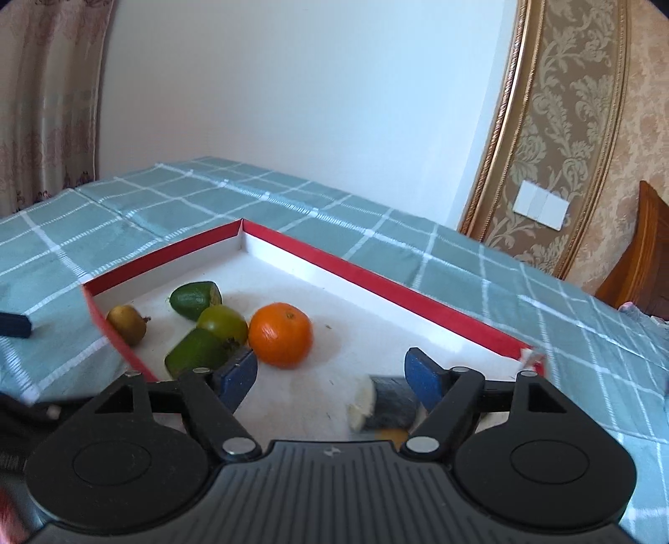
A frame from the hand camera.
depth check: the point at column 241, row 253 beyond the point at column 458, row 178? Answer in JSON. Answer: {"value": false}
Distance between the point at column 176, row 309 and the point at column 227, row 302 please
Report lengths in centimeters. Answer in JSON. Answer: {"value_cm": 4.7}
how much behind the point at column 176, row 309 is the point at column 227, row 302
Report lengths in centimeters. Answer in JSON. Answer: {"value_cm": 3.5}
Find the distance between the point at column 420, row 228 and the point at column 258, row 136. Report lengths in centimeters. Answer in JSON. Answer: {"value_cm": 55.1}
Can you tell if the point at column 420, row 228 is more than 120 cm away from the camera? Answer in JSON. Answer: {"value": false}
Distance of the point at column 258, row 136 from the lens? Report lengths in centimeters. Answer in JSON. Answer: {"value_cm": 80.0}
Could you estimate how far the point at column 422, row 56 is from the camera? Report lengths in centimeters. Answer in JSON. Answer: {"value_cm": 63.4}
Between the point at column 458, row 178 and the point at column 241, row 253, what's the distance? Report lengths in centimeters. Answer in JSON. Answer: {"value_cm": 68.4}
